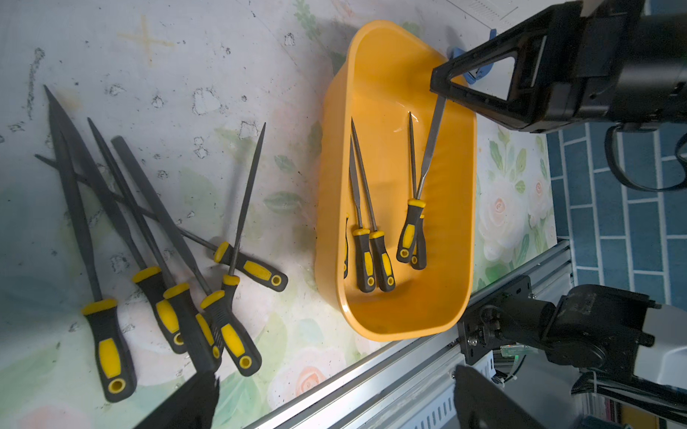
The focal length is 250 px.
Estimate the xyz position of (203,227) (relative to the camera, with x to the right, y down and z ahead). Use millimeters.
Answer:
(-109, 10, 189)

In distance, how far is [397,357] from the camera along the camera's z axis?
28.8 centimetres

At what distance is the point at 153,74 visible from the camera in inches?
6.97

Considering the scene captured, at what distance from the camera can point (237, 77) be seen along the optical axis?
0.681 ft

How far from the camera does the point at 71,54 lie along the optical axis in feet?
0.511

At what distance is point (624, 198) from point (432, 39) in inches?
18.72

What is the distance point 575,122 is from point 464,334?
0.270 m

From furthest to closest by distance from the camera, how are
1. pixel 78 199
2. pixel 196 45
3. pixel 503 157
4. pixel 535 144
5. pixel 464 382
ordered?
pixel 535 144 > pixel 503 157 > pixel 196 45 > pixel 78 199 > pixel 464 382

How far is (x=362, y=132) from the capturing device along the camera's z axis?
268mm

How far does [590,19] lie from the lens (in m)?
0.147

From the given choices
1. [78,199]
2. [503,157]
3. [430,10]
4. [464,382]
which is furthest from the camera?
[503,157]

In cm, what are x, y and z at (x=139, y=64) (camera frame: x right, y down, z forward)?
(-14.2, -9.8, 17.4)

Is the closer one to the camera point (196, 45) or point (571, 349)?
point (196, 45)

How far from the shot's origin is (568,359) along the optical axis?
283 mm

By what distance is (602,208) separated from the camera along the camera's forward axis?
0.512m

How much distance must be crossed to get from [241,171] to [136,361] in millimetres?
146

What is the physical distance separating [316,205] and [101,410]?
203 millimetres

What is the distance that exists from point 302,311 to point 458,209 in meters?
0.189

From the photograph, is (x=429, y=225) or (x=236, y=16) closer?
(x=236, y=16)

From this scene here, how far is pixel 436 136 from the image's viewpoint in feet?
0.790

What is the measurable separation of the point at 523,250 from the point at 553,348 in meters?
0.198

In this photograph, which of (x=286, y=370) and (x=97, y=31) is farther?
(x=286, y=370)

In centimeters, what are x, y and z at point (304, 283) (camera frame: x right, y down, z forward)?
(-3.7, 6.1, 23.0)
